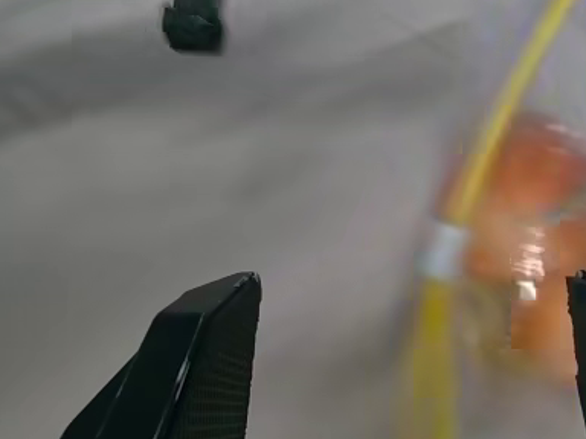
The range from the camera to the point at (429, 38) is 29 centimeters.
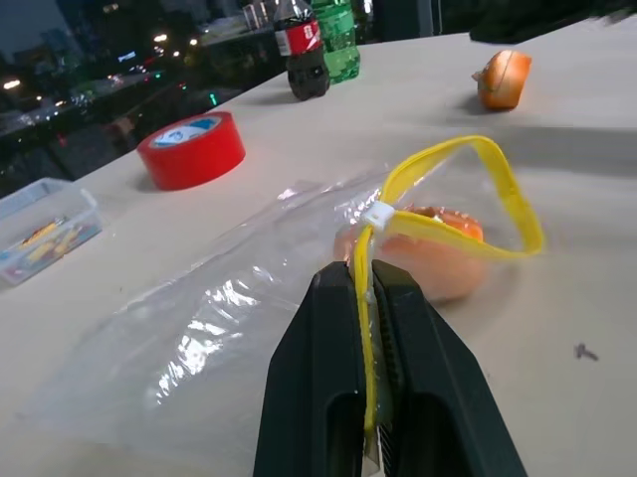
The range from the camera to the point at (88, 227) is 36 centimeters.
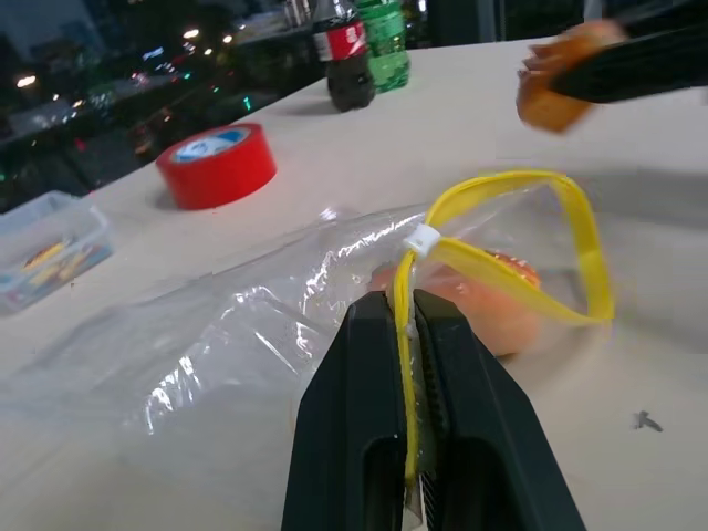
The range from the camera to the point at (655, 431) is 13 centimeters.
